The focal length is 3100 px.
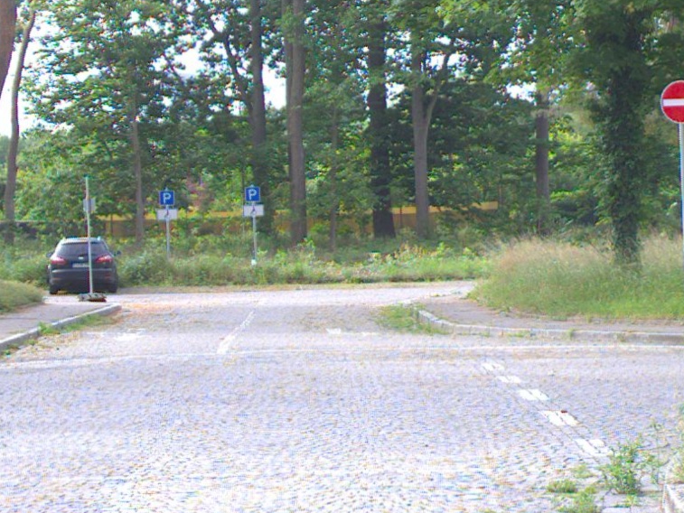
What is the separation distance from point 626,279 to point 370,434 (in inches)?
984

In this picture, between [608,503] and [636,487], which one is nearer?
[608,503]

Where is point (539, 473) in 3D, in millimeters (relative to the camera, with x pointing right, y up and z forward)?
(1170, -1274, 18260)

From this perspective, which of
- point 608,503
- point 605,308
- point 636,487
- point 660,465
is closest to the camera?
point 608,503

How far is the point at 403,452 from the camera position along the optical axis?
19944 millimetres

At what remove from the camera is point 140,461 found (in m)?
19.5

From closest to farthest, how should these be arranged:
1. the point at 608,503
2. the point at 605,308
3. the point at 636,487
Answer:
the point at 608,503
the point at 636,487
the point at 605,308

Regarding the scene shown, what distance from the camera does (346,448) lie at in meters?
20.3

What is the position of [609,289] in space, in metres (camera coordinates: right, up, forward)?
(4.03, -0.50, 46.69)

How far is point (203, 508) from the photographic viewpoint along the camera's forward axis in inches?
641

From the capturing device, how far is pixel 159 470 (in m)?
18.8

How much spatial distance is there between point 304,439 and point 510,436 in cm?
143

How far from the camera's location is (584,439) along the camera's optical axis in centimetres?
2089

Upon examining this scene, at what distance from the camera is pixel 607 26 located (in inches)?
1900

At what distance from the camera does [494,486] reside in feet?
57.1

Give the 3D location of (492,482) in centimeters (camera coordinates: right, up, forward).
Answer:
(86, -129, 1773)

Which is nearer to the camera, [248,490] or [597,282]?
[248,490]

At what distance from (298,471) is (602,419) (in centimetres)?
471

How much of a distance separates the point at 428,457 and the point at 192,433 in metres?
3.03

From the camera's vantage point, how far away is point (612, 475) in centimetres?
1795

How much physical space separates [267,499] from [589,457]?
3.12m

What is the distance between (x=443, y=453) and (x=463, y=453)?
0.13 m

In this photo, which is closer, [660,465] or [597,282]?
[660,465]
